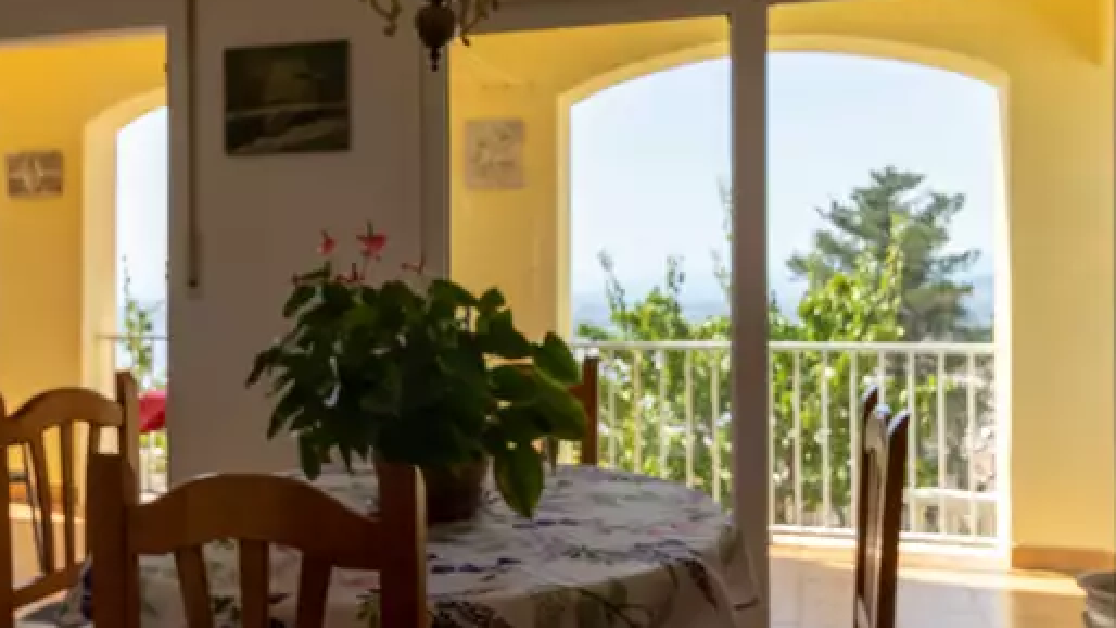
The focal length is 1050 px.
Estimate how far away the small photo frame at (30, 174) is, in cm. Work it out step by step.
Opposite edges: (4, 173), (65, 173)
Actual span ~ 32.8 cm
Span in the image = 65 - 4 = 61 px
Depth = focal length * actual span / span in the image = 1050 * 32.8 / 61 = 564.6 cm
